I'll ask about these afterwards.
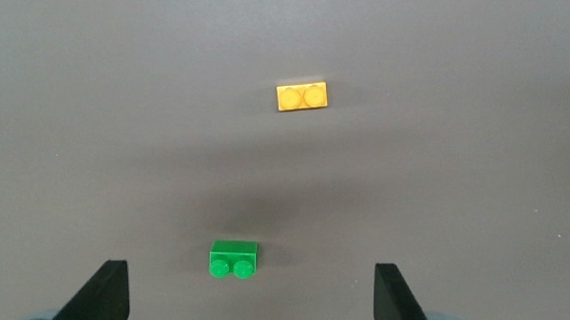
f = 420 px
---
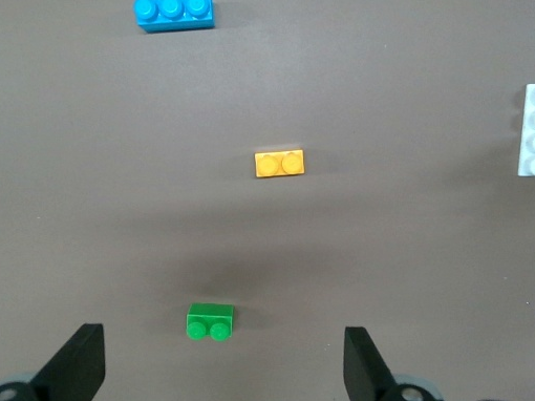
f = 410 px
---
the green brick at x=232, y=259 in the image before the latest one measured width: 4 cm
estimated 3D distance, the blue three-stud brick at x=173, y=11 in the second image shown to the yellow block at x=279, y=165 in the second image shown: 23 cm
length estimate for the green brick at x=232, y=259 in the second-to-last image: 6 cm
